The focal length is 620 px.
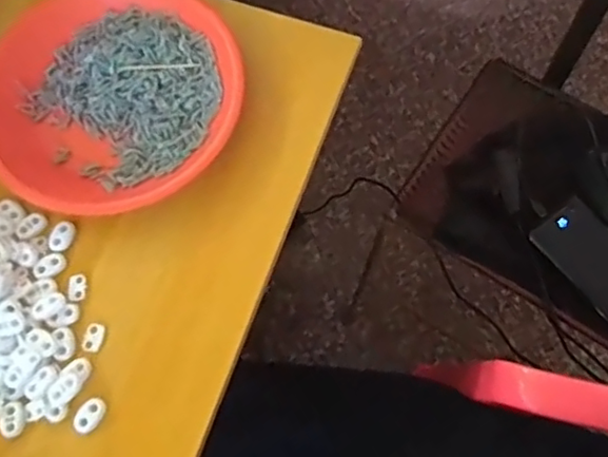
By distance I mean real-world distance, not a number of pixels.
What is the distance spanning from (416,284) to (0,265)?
0.64 metres

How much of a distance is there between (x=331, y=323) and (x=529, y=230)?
409 millimetres

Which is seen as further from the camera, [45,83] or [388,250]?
[388,250]

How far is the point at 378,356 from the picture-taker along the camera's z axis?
94.3cm

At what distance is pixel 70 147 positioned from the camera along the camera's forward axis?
19.32 inches

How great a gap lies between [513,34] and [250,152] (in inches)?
30.28

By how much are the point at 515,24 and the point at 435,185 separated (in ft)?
1.87

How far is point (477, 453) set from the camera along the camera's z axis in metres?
0.54

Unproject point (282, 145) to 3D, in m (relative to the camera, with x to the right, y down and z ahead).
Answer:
(-0.014, -0.066, 0.483)

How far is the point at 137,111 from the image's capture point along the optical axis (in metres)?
0.48

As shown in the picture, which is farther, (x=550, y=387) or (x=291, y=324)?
(x=291, y=324)

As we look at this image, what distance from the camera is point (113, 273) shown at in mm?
462

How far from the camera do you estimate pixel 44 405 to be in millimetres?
430

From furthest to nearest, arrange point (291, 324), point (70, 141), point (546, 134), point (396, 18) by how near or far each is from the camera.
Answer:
point (396, 18), point (291, 324), point (546, 134), point (70, 141)

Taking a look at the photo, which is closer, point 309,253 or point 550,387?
point 550,387

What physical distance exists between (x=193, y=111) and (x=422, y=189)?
0.927 ft

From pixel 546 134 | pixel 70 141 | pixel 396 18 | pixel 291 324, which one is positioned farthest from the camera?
pixel 396 18

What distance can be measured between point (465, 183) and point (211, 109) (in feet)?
0.89

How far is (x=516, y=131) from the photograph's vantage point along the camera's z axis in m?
0.61

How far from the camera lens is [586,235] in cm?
60.3

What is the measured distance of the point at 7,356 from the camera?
43.5cm

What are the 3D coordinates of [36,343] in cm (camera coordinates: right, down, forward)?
(-17.4, 7.5, 43.7)

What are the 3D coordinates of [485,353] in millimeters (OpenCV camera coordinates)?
(276, 186, 914)
